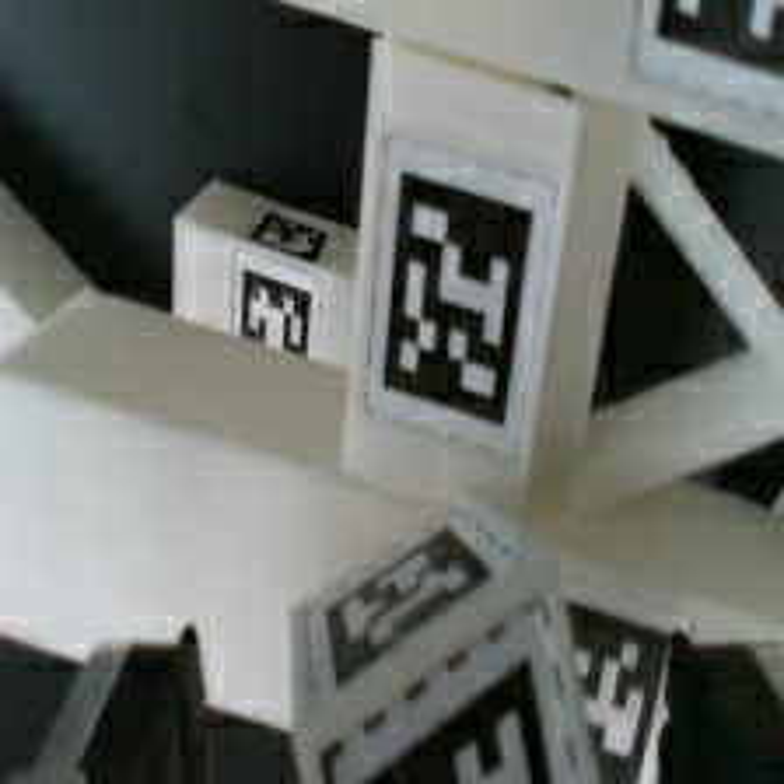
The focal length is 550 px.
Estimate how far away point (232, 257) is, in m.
0.160
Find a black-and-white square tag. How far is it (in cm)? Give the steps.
Position in the image: (463, 243)
Opposite edges: (380, 287), (536, 305)
Size in pixels = √((536 - 380)² + (305 - 287)²) = 157 px
True size ≈ 2.4 cm
Depth = focal length · true size / size in pixels = 550 · 2.4 / 157 = 8.4 cm
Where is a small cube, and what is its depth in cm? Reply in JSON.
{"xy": [446, 656], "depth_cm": 5.9}
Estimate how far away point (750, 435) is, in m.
0.097
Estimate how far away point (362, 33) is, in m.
0.172
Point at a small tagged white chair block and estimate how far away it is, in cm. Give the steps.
Position in the image: (470, 173)
Opposite edges: (362, 264), (549, 290)
Size in pixels = √((549 - 362)² + (290 - 264)²) = 189 px
True size ≈ 2.9 cm
Depth = focal length · true size / size in pixels = 550 · 2.9 / 189 = 8.4 cm
